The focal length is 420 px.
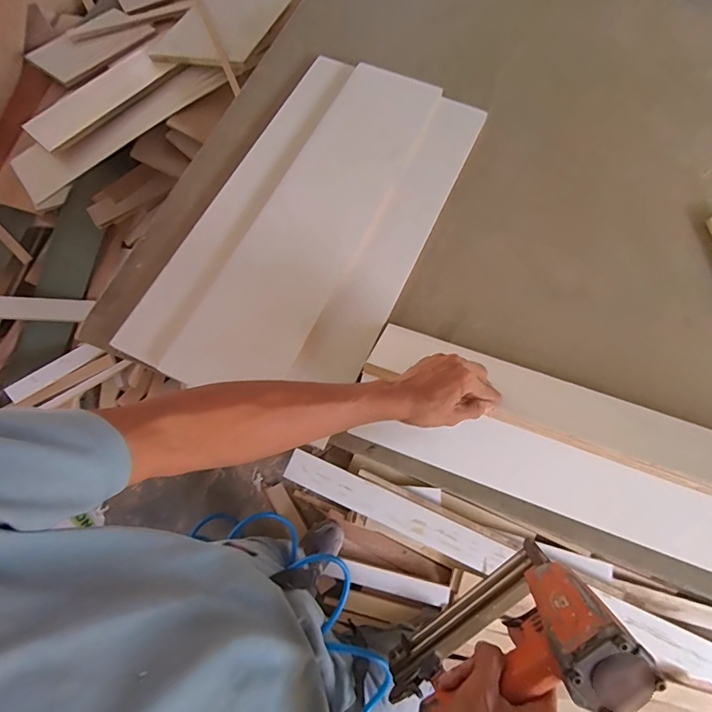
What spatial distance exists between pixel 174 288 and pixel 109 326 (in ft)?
0.393

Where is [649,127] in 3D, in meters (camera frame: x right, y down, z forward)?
(0.596, -0.465, 0.862)

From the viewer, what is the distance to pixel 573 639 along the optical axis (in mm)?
328

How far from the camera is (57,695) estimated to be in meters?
0.215

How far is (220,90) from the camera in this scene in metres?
1.185

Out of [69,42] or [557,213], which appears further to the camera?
[69,42]

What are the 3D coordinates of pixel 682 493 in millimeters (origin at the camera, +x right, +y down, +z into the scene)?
(390, 165, 513)

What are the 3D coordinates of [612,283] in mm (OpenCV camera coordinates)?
(443, -126, 736)

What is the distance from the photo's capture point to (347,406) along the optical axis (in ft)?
1.445

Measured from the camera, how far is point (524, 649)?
0.373 meters

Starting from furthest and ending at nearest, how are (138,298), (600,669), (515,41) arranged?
(515,41)
(138,298)
(600,669)

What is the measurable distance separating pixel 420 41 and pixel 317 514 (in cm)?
129.2

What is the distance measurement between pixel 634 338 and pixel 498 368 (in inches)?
11.24

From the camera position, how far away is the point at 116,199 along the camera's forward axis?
4.130 ft

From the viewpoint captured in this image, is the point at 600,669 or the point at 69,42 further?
the point at 69,42

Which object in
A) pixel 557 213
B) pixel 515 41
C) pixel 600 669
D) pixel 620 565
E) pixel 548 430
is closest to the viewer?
pixel 600 669

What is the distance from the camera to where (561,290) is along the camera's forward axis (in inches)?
28.92

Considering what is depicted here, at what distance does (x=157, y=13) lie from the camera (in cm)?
164.5

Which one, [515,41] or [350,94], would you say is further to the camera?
[515,41]

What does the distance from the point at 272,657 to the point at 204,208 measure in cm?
67.8

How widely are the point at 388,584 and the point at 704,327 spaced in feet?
3.244

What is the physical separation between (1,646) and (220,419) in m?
0.195

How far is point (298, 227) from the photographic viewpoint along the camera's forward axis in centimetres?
69.8
